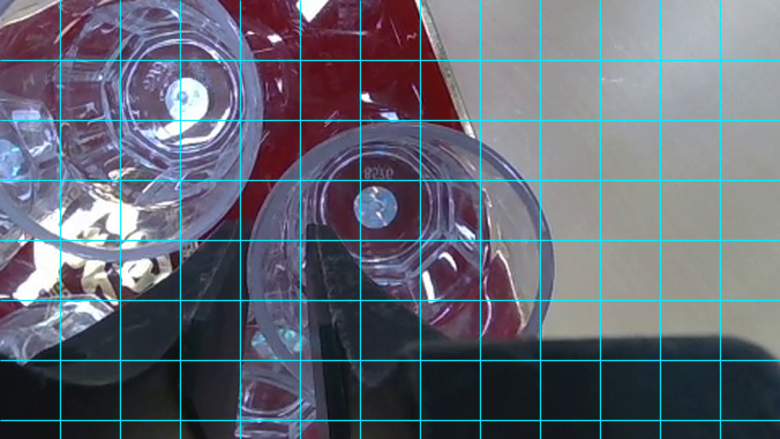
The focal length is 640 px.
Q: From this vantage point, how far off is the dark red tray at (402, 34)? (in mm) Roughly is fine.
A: ~189 mm
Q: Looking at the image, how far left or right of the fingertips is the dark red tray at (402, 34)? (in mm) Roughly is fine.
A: 36 mm to the right
